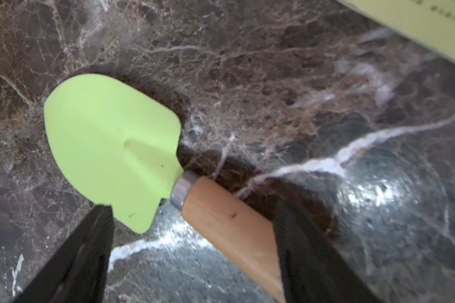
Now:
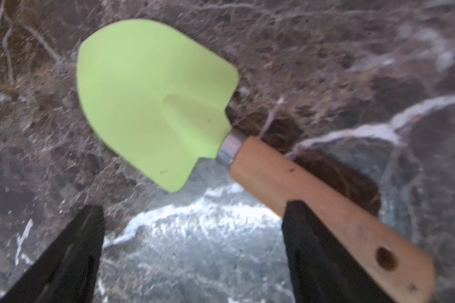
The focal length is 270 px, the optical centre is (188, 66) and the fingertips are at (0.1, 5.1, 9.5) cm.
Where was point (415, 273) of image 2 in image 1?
out of view
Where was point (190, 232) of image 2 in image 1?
[162, 265]
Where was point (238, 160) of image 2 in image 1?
[189, 203]
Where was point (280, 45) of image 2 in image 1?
[227, 85]
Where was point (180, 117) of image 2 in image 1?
[138, 162]
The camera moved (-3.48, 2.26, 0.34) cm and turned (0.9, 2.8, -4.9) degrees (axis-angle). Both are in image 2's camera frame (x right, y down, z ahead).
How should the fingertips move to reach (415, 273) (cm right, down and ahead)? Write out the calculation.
Match in image 1: out of view, so can't triangulate
Estimated depth ≈ 9.5 cm
Right of the camera ≈ 8.0 cm
Down from the camera ≈ 6.8 cm
From the fingertips = (right, down, depth) − fingertips = (8.0, 6.8, 9.5) − (0.1, 5.1, 9.5) = (7.9, 1.7, 0.0) cm
Between the fingers? no
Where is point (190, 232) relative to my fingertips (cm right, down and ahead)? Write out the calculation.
Match in image 1: (162, 265)
Lens distortion: small
Without the rotation = (162, 265) rotated by (-0.9, -2.8, 4.9) degrees = (131, 270)
Shift in x = 131 − 190 = -59 px
Pixels from centre = 131 − 188 = -57 px
Depth = (focal length × move right − pixels from centre × move ahead) / shift = (270 × (-3.48) − (-57) × 0.34) / (-59) = (-939.6 − (-19.38)) / (-59) = -920.22 / (-59) = 15.6 cm
Right of the camera ≈ 0.1 cm
Down from the camera ≈ 9.0 cm
From the fingertips = (right, down, depth) − fingertips = (0.1, 9.0, 15.6) − (0.1, 5.1, 9.5) = (0.0, 3.9, 6.1) cm
Between the fingers? no
